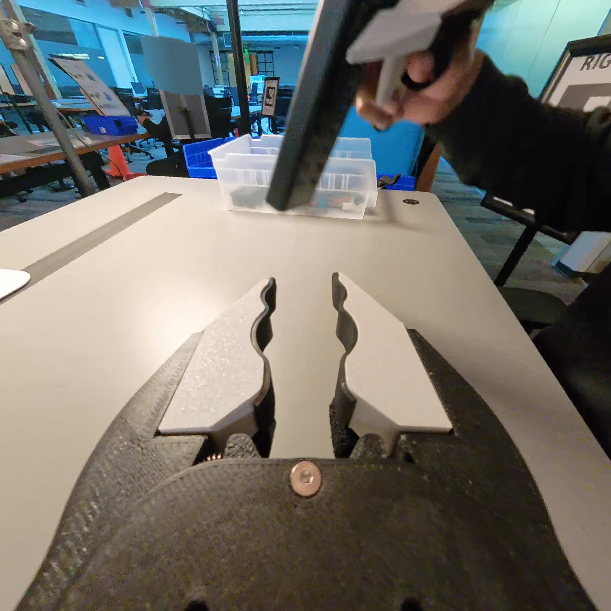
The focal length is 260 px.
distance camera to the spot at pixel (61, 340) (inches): 9.8
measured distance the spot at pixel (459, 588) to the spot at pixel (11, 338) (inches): 14.7
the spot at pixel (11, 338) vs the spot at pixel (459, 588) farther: spot at pixel (11, 338)
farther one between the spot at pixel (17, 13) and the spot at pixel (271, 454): spot at pixel (17, 13)
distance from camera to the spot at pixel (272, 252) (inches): 15.1
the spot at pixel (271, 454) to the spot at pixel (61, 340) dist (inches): 9.3
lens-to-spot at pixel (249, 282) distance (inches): 12.9
